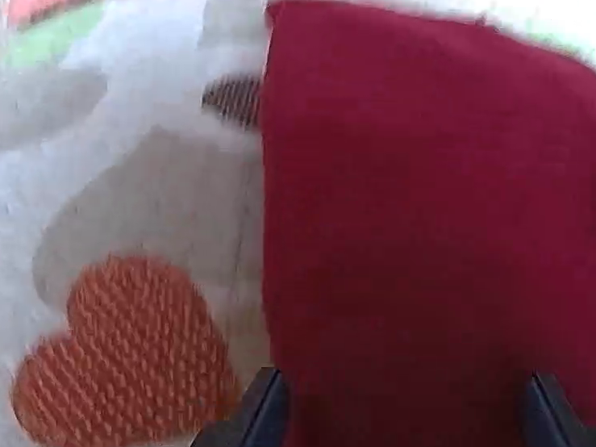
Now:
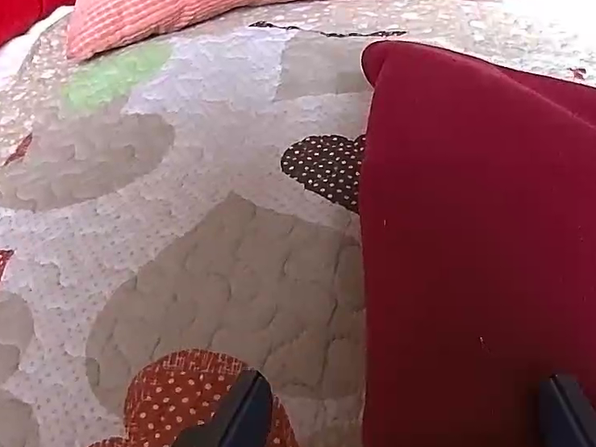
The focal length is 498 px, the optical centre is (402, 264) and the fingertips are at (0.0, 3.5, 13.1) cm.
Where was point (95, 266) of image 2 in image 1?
[39, 196]
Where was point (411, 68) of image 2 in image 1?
[314, 17]
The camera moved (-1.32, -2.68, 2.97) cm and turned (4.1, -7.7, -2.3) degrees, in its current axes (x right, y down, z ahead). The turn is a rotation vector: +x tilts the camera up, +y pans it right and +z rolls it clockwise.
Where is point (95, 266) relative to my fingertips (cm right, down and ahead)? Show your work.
Same point in image 1: (39, 196)
Lens distortion: too large to triangulate
Depth ~ 19.6 cm
Right of the camera ~ -14.0 cm
Down from the camera ~ 0.1 cm
Offset = (right, down, depth) - fingertips = (-14.0, 0.1, 19.6) - (0.0, 3.5, 13.1) = (-14.0, -3.4, 6.5) cm
Between the fingers? no
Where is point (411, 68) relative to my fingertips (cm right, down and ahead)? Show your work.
Same point in image 1: (314, 17)
Lens distortion: too large to triangulate
Depth ~ 20.5 cm
Right of the camera ~ 0.4 cm
Down from the camera ~ -8.5 cm
Offset = (right, down, depth) - fingertips = (0.4, -8.5, 20.5) - (0.0, 3.5, 13.1) = (0.4, -12.0, 7.4) cm
Between the fingers? no
